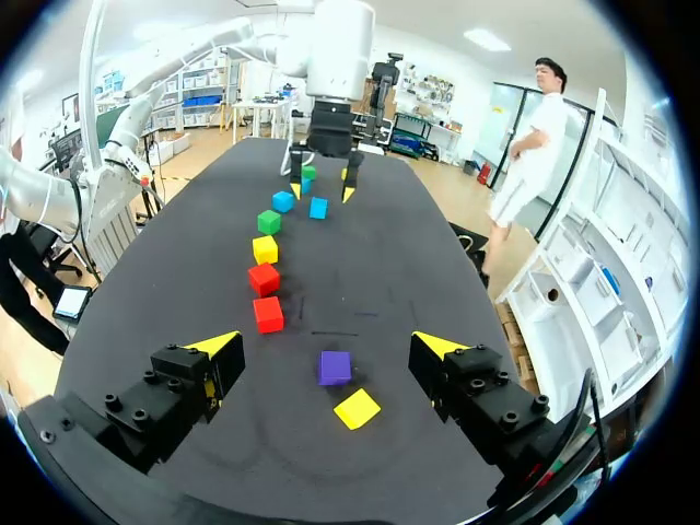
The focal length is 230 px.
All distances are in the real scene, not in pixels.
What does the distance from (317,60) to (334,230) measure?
305 millimetres

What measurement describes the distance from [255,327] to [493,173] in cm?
517.9

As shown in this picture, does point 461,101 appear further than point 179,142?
Yes

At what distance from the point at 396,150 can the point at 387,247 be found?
13.523 feet

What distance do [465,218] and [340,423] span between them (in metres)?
2.801

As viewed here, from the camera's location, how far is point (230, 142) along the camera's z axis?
10.041ft

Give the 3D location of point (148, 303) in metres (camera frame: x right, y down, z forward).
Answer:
(-0.259, 0.068, 0.239)

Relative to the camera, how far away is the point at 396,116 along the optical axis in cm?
363.3

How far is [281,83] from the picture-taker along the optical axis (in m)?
3.451

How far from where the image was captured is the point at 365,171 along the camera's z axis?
704mm

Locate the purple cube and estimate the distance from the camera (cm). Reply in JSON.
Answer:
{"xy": [336, 366], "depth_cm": 21.3}

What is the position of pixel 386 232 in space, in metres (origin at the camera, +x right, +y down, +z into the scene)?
(0.105, -0.045, 0.460)

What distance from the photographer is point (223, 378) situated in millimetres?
79

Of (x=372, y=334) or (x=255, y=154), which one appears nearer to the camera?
(x=372, y=334)

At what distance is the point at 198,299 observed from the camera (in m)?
0.269

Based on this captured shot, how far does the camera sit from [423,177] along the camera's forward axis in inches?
124.25

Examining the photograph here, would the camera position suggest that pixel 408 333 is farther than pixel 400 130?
No

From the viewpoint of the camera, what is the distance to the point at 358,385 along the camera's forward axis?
228 mm
